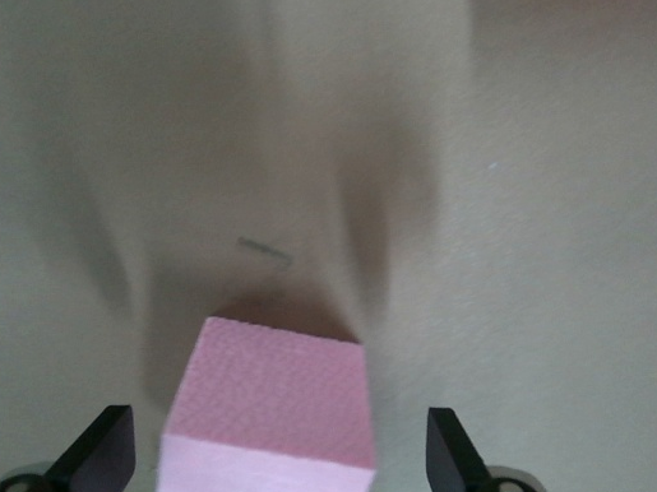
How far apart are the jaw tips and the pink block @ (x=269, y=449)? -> about 3.5cm
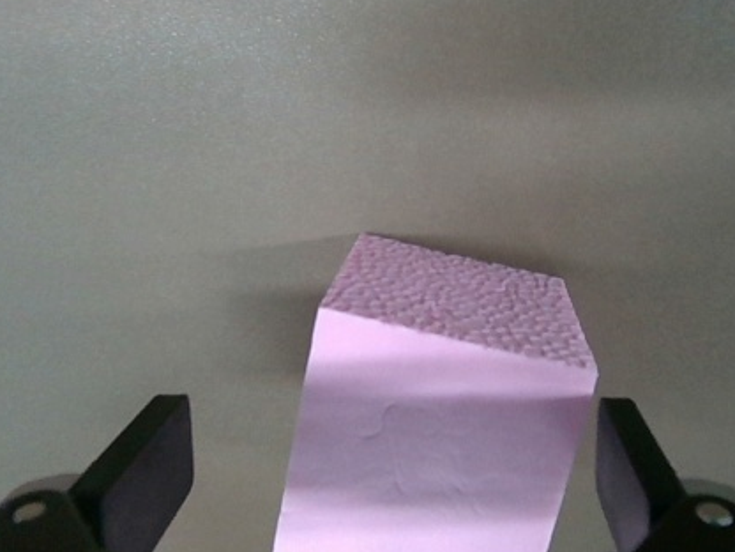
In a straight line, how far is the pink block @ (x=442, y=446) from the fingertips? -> about 2.4cm
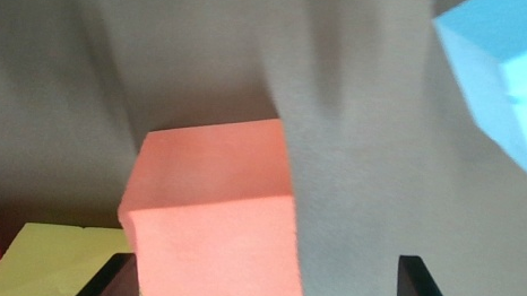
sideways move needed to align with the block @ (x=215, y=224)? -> 1.7cm to the left
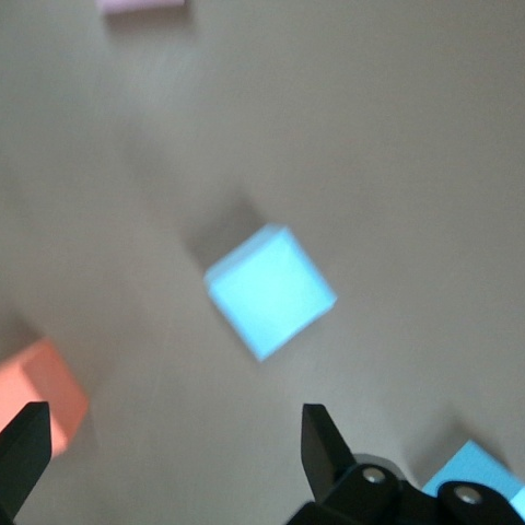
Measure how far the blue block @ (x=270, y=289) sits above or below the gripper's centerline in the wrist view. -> 3.9cm up
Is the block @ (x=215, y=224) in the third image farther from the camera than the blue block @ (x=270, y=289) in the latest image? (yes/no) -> no
